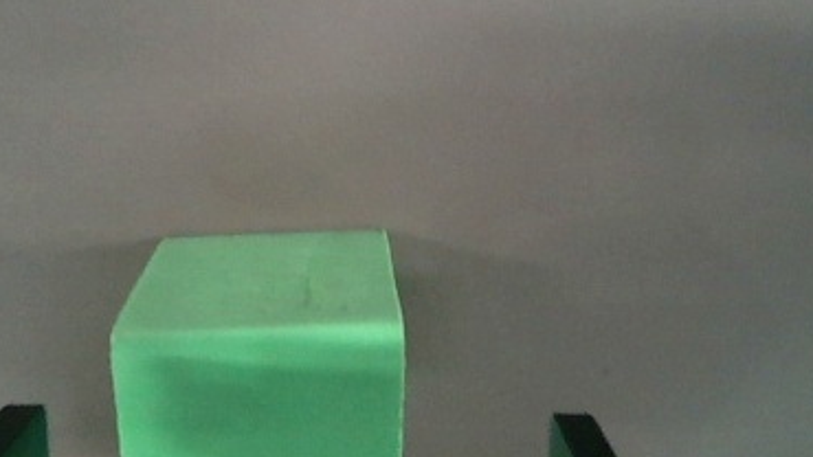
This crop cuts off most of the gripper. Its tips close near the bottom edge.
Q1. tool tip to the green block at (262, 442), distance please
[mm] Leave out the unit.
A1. 8

